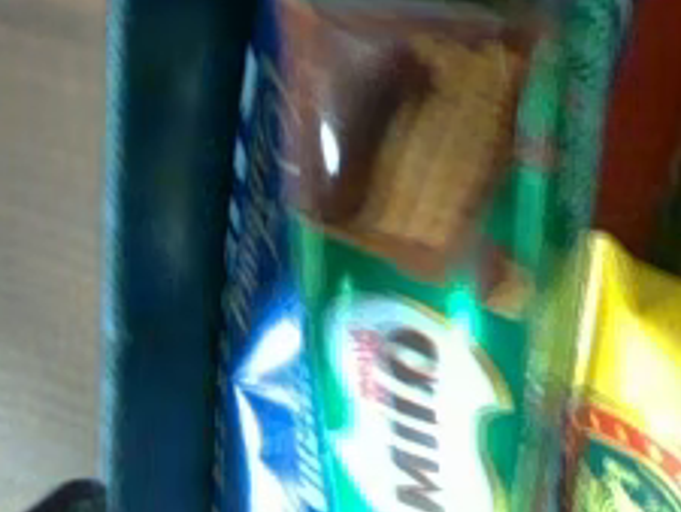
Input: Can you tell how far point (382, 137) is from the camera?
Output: That's 3.1 inches.
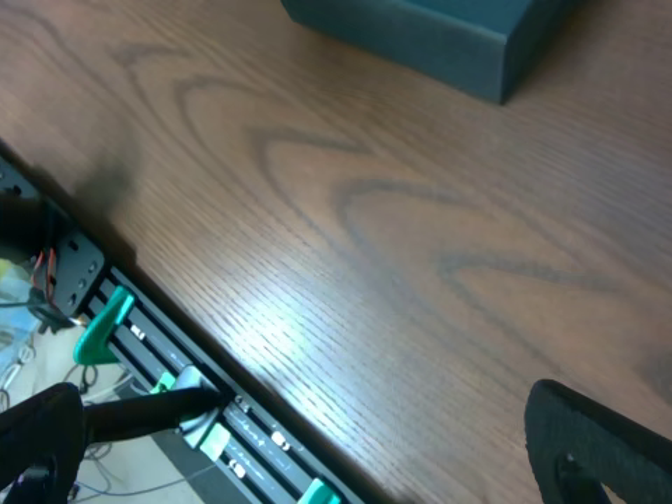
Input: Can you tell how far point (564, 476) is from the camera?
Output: That's 3.4 inches.
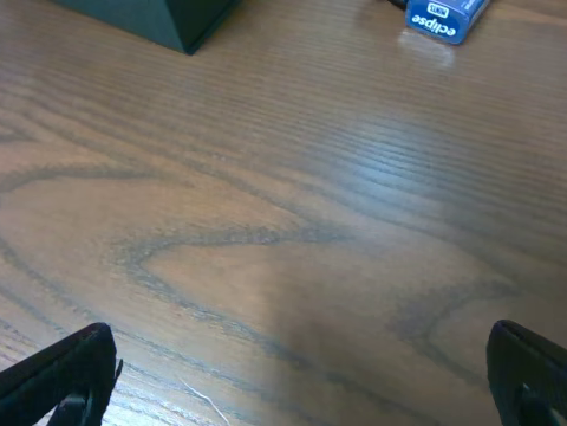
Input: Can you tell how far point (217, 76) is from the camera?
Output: That's 9.5 inches.
